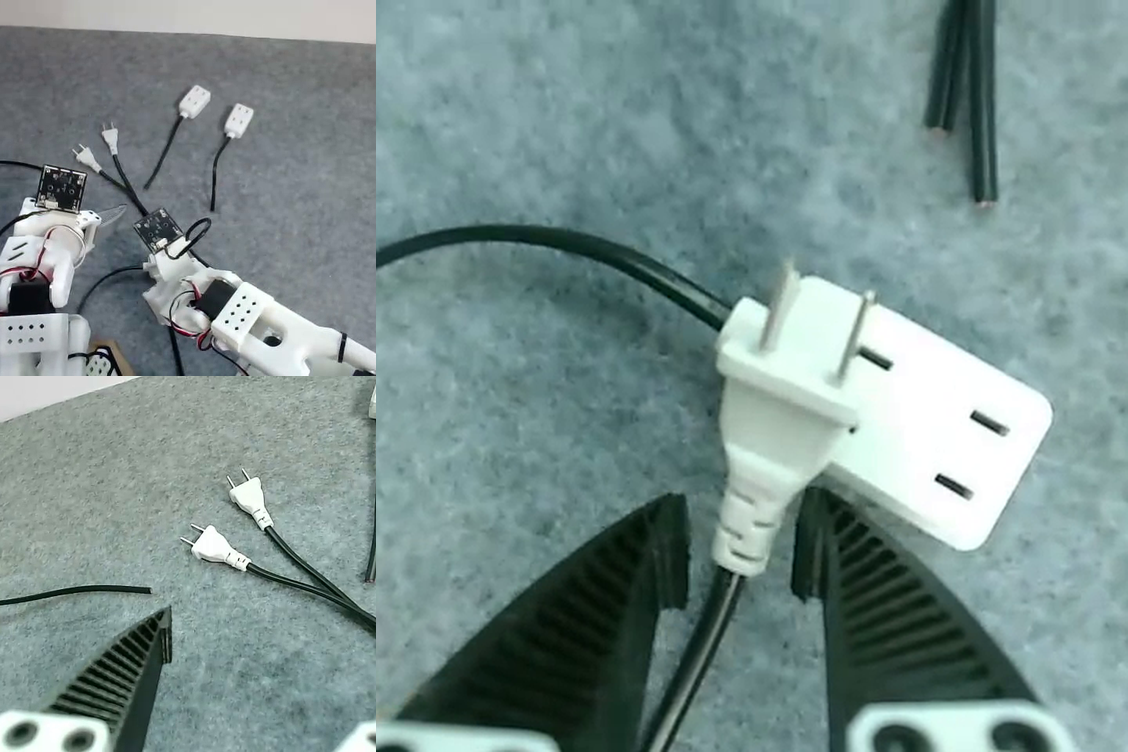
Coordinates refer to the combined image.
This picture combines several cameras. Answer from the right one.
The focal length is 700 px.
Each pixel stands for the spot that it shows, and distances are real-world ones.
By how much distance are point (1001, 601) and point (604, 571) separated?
0.077 meters

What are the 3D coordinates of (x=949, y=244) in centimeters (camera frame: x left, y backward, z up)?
(-3.8, -13.5, 2.5)

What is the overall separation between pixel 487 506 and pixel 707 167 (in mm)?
82

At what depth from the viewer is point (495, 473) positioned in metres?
0.144

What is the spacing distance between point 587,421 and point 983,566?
8.2 centimetres

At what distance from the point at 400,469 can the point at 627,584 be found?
7.2 cm

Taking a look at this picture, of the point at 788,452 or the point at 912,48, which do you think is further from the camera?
the point at 912,48

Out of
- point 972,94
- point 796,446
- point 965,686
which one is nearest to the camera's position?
point 965,686

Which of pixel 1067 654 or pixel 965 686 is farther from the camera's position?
pixel 1067 654

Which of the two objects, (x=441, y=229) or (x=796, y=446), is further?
(x=441, y=229)

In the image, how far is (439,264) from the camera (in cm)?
14.6

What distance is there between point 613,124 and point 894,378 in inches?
3.01

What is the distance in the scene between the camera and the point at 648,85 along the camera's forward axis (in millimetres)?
141

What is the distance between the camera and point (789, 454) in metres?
0.112

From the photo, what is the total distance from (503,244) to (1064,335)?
112 millimetres

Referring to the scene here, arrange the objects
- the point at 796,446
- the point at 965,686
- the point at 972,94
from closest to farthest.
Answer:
1. the point at 965,686
2. the point at 796,446
3. the point at 972,94

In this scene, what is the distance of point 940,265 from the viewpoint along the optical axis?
13.5 centimetres

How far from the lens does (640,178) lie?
0.141m

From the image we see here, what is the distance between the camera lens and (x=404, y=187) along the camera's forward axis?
0.482 feet

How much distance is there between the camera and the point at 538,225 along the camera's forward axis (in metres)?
0.140

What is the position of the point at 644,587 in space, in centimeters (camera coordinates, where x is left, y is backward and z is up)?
(1.6, -10.4, -3.1)

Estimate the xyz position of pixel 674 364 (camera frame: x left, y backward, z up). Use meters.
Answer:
(0.016, -0.141, 0.002)

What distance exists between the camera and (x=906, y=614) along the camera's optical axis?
9.5 cm
